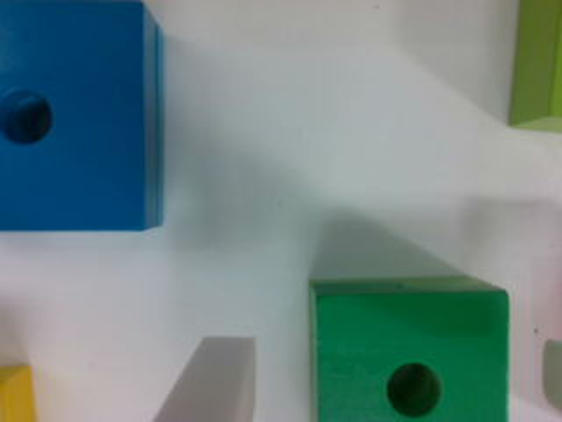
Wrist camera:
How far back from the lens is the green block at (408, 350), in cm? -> 16.5 centimetres
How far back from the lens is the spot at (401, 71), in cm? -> 19.2 centimetres
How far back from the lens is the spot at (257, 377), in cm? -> 19.6 centimetres
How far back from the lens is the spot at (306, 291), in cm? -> 19.5 centimetres
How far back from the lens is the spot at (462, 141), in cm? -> 19.4 centimetres
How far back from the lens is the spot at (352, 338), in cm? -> 16.5 centimetres
